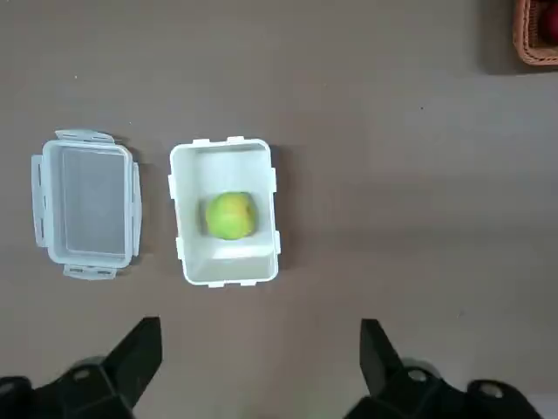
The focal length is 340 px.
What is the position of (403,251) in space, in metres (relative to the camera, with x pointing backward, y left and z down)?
(-0.626, -0.227, 0.069)

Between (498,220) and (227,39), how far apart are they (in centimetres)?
57.6

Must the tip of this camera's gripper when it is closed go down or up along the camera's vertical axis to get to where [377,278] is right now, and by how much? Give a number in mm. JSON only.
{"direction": "down", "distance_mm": 69}

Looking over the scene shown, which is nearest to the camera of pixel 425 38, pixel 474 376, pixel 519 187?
pixel 425 38

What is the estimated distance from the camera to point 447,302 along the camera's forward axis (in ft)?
2.104

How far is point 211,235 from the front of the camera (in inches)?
24.61

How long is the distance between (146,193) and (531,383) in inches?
32.78

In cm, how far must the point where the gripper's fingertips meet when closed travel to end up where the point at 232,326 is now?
53.6

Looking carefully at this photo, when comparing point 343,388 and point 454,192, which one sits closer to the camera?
point 454,192

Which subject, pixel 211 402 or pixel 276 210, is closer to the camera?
pixel 276 210

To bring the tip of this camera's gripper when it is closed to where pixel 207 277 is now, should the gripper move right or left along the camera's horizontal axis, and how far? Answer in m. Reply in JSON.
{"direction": "left", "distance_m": 0.111}

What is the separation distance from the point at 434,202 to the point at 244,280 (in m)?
0.366

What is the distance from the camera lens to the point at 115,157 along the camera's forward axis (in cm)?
60.5

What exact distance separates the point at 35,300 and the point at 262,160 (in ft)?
1.716

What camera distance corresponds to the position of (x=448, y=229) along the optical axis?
0.617 metres

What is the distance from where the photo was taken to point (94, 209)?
62.2cm

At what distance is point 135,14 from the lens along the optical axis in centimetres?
56.3

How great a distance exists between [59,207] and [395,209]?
2.010ft

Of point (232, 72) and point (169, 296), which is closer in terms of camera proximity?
point (232, 72)

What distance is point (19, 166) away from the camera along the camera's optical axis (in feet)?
2.001

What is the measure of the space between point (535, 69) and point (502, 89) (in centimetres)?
6.1

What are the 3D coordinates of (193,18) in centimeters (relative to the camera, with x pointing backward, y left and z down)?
(-56.3, 14.6, -32.8)

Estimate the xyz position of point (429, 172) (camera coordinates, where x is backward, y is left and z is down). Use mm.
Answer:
(-600, -265, -75)

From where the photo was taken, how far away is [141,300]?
0.651 metres

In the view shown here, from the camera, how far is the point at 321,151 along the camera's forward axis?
23.51 inches

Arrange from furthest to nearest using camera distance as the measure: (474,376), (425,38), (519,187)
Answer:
1. (474,376)
2. (519,187)
3. (425,38)

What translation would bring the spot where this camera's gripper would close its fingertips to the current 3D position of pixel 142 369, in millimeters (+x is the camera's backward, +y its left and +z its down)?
(33, 42, 6)
